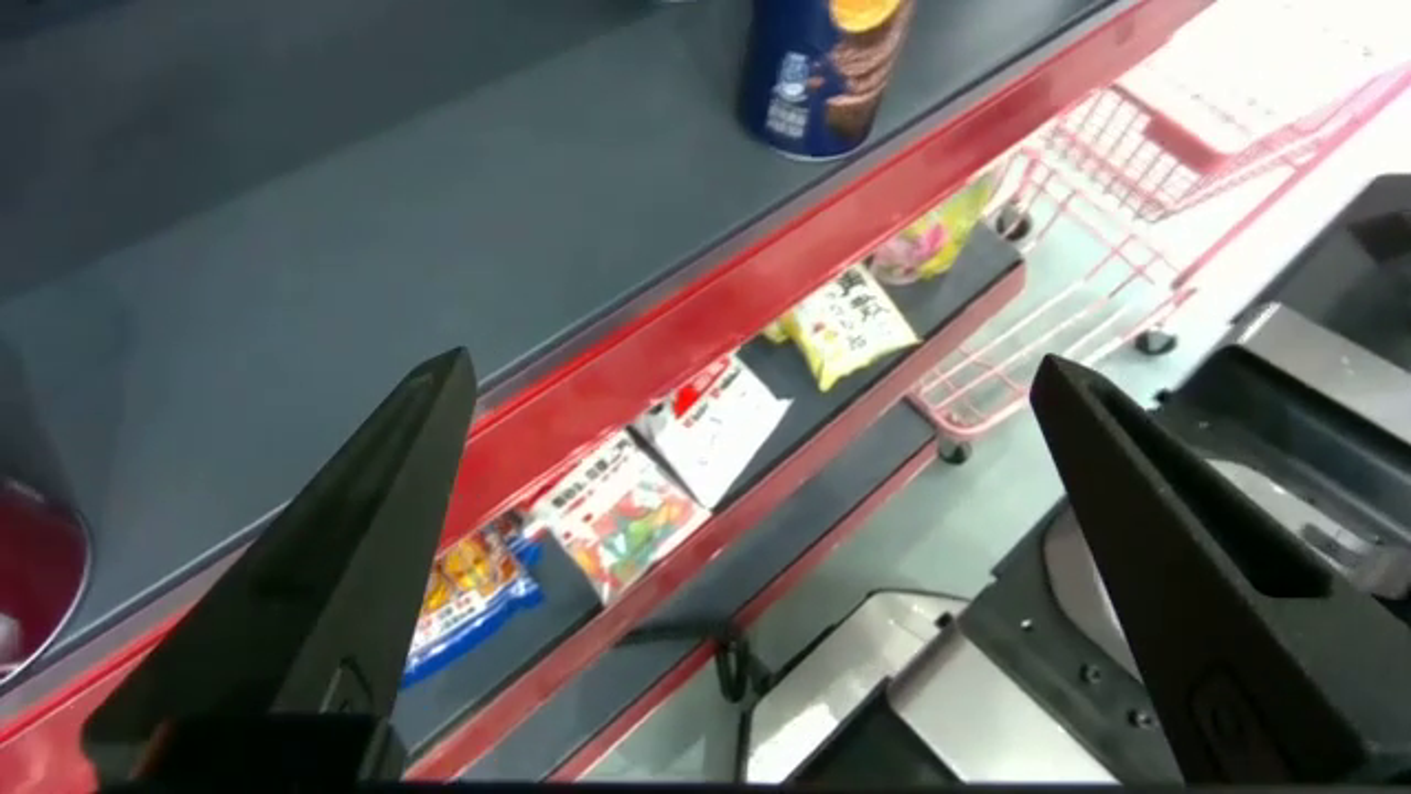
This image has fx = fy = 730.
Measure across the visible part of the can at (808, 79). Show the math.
True size ≈ 6.0 cm
Edges: (744, 79), (887, 79)
Size in the image = 887 − 744 = 143 px
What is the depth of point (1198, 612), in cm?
8.5
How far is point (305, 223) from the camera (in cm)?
28.9
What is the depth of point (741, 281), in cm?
30.0
